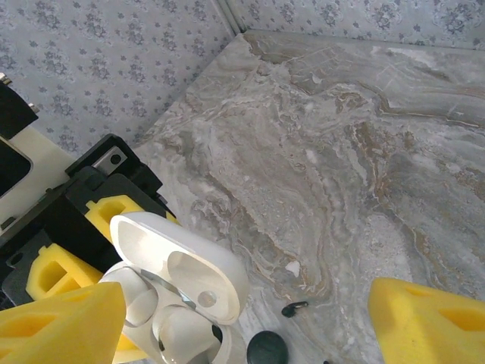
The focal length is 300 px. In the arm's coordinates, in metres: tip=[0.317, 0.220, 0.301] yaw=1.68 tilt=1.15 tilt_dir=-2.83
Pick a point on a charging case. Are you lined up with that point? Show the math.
Charging case: at (184, 283)
Going straight down, the gripper lands at: (246, 294)
Error right in the image ~ -0.017 m
Error up in the image ~ 0.003 m
Image right, in the arm's axes = (cos(yaw), sin(yaw)) = (cos(1.68), sin(1.68)) = (-0.109, 0.994)
Image up, in the arm's axes = (-sin(yaw), cos(yaw)) = (-0.994, -0.109)
Move = error right * image right + error up * image up = -0.017 * (-0.109, 0.994) + 0.003 * (-0.994, -0.109) = (-0.001, -0.017) m
Goal = tip + move = (0.317, 0.220) + (-0.001, -0.017) = (0.316, 0.203) m
Distance to move = sqrt((-0.001)**2 + (-0.017)**2) = 0.017 m
Lined up (within 0.02 m)? 0.017 < 0.02, so yes
